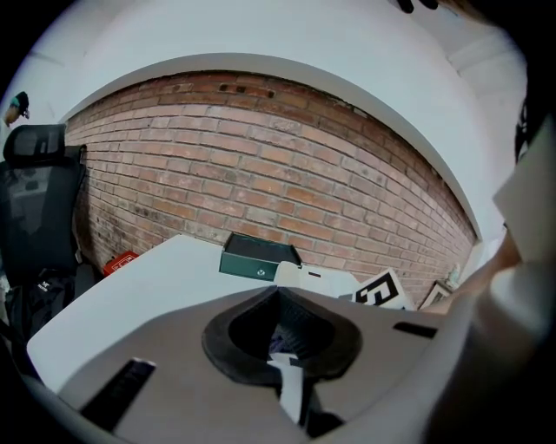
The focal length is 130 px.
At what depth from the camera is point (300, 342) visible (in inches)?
2.87

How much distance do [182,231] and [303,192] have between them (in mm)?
534

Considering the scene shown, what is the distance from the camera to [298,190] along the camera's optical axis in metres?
0.477

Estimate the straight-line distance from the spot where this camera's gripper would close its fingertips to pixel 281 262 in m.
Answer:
0.251

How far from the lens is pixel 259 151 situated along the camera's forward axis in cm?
43.9

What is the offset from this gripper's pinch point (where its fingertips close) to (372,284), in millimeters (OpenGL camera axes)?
(108, -25, -22)

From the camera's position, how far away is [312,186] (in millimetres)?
475

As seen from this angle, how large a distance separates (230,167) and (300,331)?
1.643 ft

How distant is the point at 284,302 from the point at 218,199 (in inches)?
18.43

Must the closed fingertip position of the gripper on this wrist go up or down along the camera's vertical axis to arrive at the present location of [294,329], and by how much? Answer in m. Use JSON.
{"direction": "down", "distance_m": 0.025}

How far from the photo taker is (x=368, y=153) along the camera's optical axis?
17.80 inches

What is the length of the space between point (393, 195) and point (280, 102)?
2.089ft

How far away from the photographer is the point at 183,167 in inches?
17.09

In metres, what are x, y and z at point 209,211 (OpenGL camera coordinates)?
(-0.268, 0.041, -0.480)

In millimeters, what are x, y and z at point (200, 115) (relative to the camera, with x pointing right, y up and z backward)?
(-308, 420, -388)

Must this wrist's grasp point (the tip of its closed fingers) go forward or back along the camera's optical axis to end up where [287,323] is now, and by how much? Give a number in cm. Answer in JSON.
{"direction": "back", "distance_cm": 2.3}

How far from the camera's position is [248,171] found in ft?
1.488

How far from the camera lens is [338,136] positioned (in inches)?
17.09

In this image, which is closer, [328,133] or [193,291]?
[193,291]

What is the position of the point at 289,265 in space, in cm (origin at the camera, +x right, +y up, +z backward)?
(3.1, -12.0, -34.3)

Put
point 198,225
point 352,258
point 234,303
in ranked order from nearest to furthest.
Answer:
point 234,303
point 198,225
point 352,258

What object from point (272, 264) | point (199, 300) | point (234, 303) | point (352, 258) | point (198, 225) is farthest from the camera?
point (352, 258)

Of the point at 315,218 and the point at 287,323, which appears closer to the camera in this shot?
the point at 287,323

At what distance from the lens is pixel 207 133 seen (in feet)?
1.346

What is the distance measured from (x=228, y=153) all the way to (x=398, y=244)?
92.8 centimetres

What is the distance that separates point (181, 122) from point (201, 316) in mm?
669

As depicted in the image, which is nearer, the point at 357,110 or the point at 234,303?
the point at 234,303
